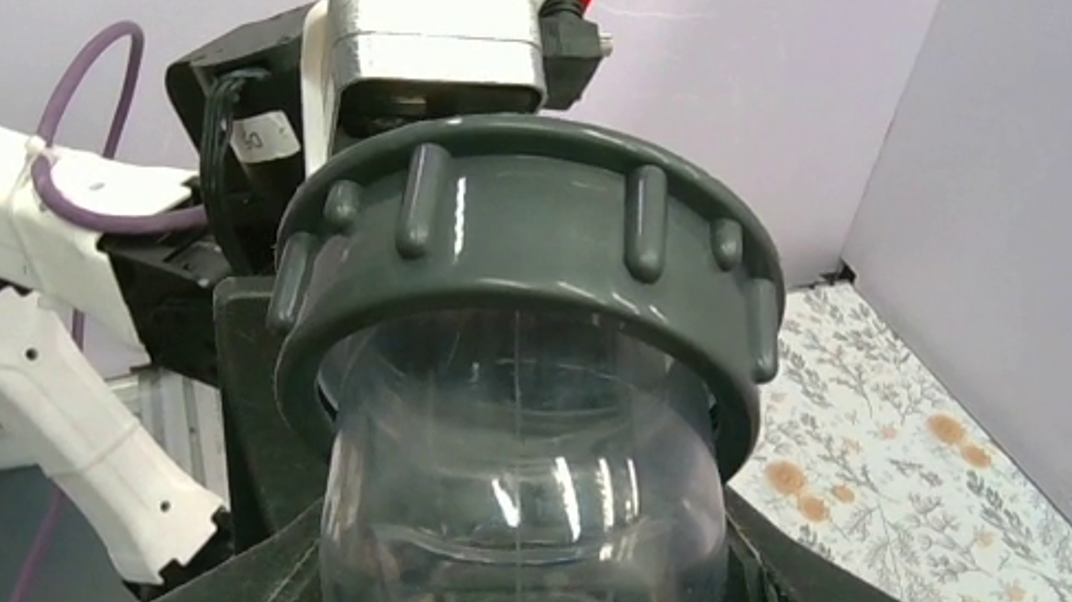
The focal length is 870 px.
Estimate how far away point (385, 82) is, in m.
0.159
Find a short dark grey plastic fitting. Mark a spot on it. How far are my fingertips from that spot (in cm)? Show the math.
Where the fingertips would meet: pixel (535, 488), depth: about 14.9 cm
Short dark grey plastic fitting: pixel (490, 212), depth: about 8.6 cm
Forward = object depth - fingertip depth = 8.6 - 14.9 = -6.3 cm
Right of the fingertips: about -0.4 cm
Down from the fingertips: about -3.6 cm
Straight-line distance = sqrt(forward^2 + right^2 + down^2) = sqrt((-6.3)^2 + (-0.4)^2 + (-3.6)^2) = 7.3 cm
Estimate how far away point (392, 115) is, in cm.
16.8
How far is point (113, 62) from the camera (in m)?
0.639
